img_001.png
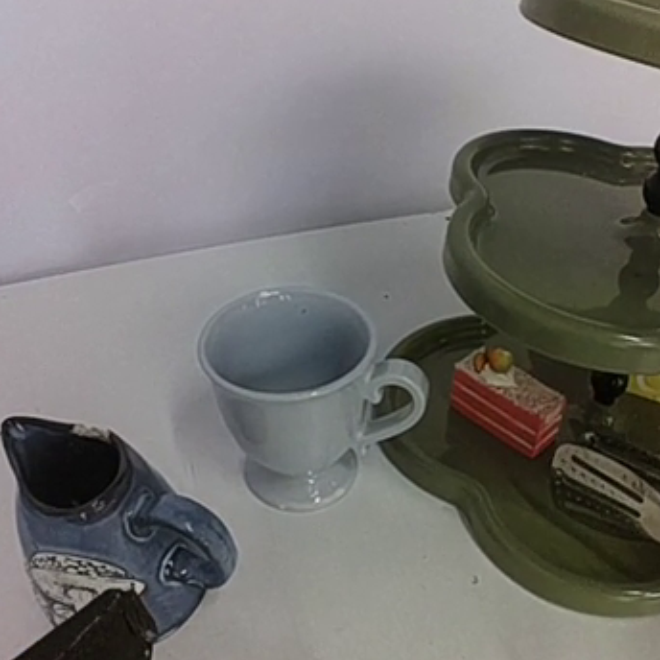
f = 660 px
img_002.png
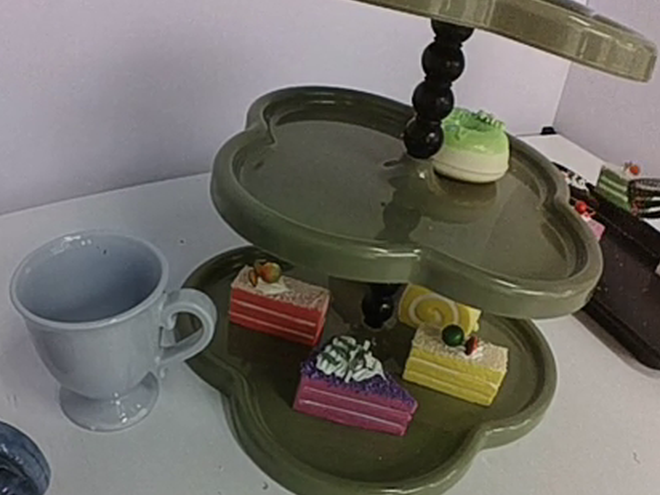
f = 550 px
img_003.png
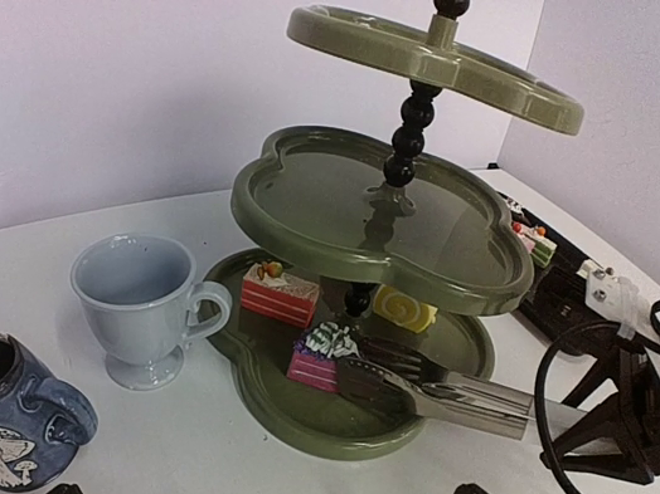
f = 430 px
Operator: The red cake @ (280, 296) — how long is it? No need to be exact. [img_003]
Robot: around 7 cm
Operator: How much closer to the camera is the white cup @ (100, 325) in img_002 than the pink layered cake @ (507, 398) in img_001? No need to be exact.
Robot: 11 cm
